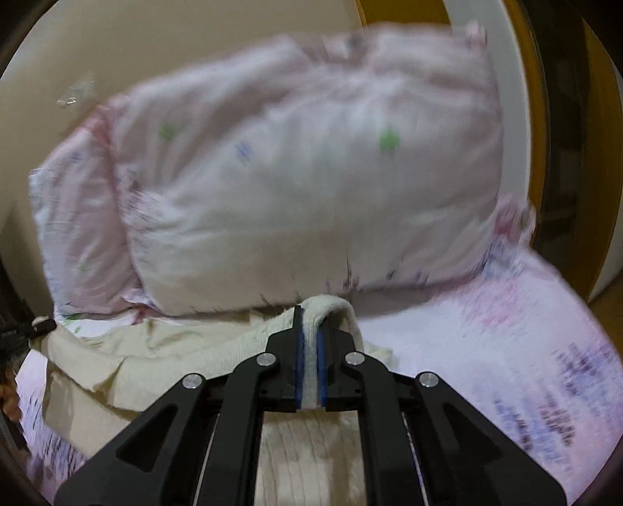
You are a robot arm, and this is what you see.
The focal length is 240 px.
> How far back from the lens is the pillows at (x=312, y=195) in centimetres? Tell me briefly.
The pillows at (x=312, y=195) lies at roughly 20.5 centimetres from the camera.
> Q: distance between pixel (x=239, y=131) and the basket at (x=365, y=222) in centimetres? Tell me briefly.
I can't tell, because I don't see any basket.
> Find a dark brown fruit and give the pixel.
There isn't a dark brown fruit in this view.
